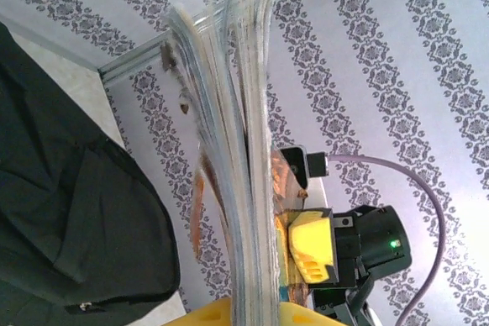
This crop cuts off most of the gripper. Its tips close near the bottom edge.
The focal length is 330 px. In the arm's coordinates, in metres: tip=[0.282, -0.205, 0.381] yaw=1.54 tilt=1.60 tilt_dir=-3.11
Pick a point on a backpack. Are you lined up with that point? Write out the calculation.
Backpack: pixel (86, 257)
Where the gripper would land if lowered vertically: left of the image
Error right in the image ~ 0.045 m
Error up in the image ~ 0.255 m
Image right, in the arm's axes = (cos(yaw), sin(yaw)) = (cos(1.54), sin(1.54)) = (0.031, 1.000)
Image up, in the arm's axes = (-sin(yaw), cos(yaw)) = (-1.000, 0.031)
Move = error right * image right + error up * image up = 0.045 * (0.031, 1.000) + 0.255 * (-1.000, 0.031) = (-0.254, 0.053) m
Goal = tip + move = (0.282, -0.205) + (-0.254, 0.053) = (0.028, -0.152) m
Length of the move = sqrt((-0.254)**2 + 0.053**2) = 0.259 m
Lined up (within 0.02 m)? 0.259 >= 0.02, so no
